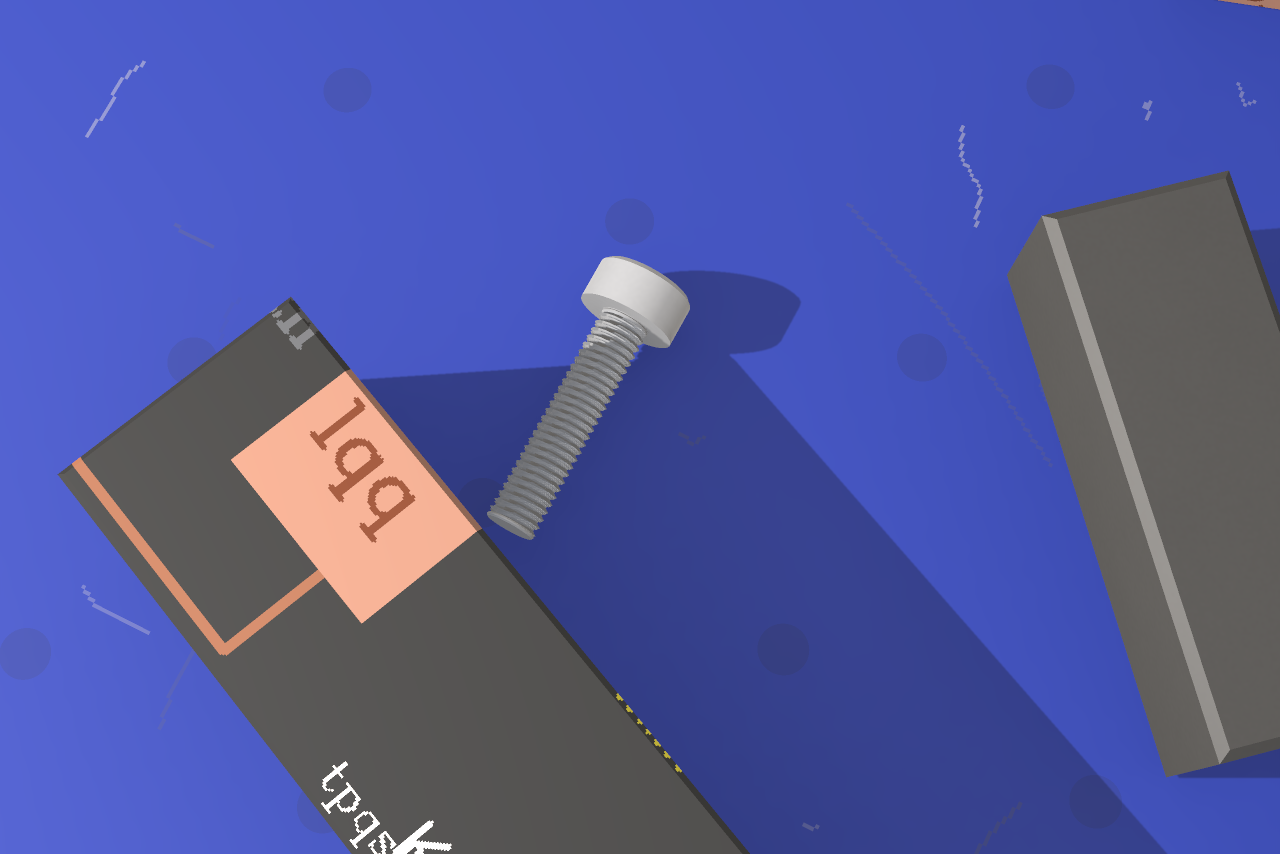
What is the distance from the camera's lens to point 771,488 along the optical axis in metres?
0.288

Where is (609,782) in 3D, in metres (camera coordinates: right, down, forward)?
(-0.004, 0.044, 0.235)

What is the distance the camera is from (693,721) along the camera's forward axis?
279mm

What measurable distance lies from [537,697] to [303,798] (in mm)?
56

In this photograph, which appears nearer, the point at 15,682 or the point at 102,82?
the point at 15,682

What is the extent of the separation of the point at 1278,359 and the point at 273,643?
0.461ft

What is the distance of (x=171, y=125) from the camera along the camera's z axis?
302 mm

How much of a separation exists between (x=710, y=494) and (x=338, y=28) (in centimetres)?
9.6

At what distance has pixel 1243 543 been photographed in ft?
0.842

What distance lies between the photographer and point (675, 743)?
0.914 ft

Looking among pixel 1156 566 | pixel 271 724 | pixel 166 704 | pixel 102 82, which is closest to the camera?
pixel 271 724

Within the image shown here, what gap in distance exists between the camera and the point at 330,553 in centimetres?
24.2

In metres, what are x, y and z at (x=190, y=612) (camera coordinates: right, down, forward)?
(-0.057, 0.023, 0.241)

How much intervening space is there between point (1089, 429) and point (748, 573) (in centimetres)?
5.4

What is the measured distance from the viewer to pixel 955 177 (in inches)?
11.82

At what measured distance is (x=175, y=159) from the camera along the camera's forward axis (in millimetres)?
301

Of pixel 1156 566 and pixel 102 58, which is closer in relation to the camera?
pixel 1156 566
